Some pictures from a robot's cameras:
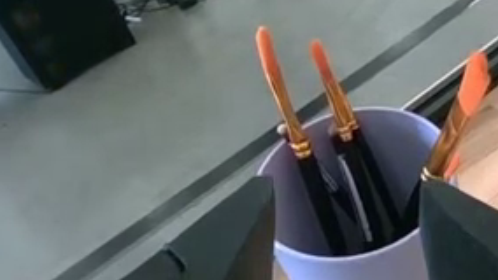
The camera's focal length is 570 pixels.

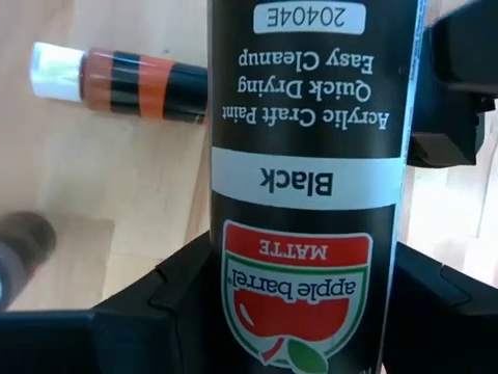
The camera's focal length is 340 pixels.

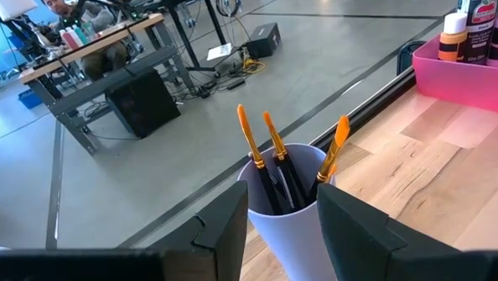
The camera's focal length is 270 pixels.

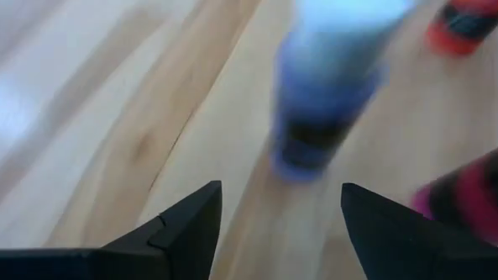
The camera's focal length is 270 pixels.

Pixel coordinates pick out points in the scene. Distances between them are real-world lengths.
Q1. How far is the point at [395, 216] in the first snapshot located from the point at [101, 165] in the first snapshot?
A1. 6.1ft.

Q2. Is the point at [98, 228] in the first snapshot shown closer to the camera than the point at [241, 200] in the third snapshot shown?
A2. No.

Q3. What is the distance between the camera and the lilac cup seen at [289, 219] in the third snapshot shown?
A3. 0.6ft.

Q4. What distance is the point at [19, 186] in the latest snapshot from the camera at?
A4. 0.5ft.

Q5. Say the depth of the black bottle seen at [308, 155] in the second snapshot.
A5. 0.2ft.

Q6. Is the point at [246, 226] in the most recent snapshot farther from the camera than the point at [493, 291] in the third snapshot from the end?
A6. Yes.

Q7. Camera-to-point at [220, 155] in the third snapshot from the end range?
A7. 0.2ft.

